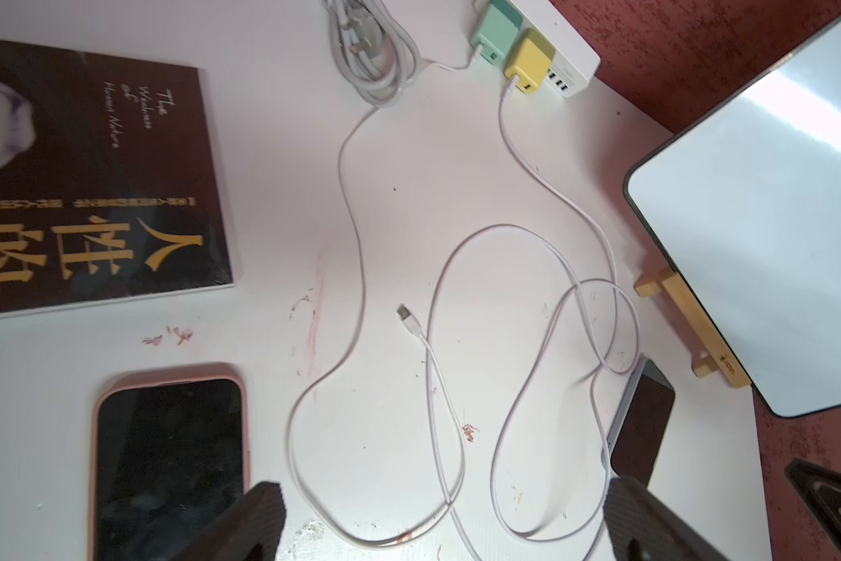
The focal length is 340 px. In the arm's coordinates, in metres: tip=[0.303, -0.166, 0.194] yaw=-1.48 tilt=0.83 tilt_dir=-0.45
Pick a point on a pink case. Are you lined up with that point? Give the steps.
Pink case: at (168, 474)
Spot straight below the gripper: (322, 423)
Gap right in the picture: about -0.088 m
Gap up in the picture: about -0.022 m
Picture right, in the arm's axes = (cos(yaw), sin(yaw)) = (cos(-1.48), sin(-1.48)) = (0.091, -0.996)
Picture up, in the arm's axes = (-sin(yaw), cos(yaw)) = (0.996, 0.091)
Move = gap right * picture right + gap up * picture up = -0.088 * (0.091, -0.996) + (-0.022) * (0.996, 0.091) = (-0.030, 0.086) m
New position = tip + move = (0.303, -0.166) + (-0.030, 0.086) = (0.273, -0.080) m
Length of the move = sqrt((-0.030)^2 + 0.086^2) = 0.091 m
Lined up (within 0.02 m)? 0.091 >= 0.02, so no
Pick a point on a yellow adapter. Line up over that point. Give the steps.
Yellow adapter: at (528, 64)
Spot straight below the gripper: (322, 423)
Gap right in the picture: about 0.190 m
Gap up in the picture: about 0.356 m
Picture right, in the arm's axes = (cos(yaw), sin(yaw)) = (cos(-1.48), sin(-1.48)) = (0.091, -0.996)
Picture up, in the arm's axes = (-sin(yaw), cos(yaw)) = (0.996, 0.091)
Move = gap right * picture right + gap up * picture up = 0.190 * (0.091, -0.996) + 0.356 * (0.996, 0.091) = (0.372, -0.157) m
New position = tip + move = (0.303, -0.166) + (0.372, -0.157) = (0.675, -0.323) m
Length of the move = sqrt(0.372^2 + (-0.157)^2) = 0.404 m
Lined up before the move (within 0.02 m)? 0.404 >= 0.02, so no
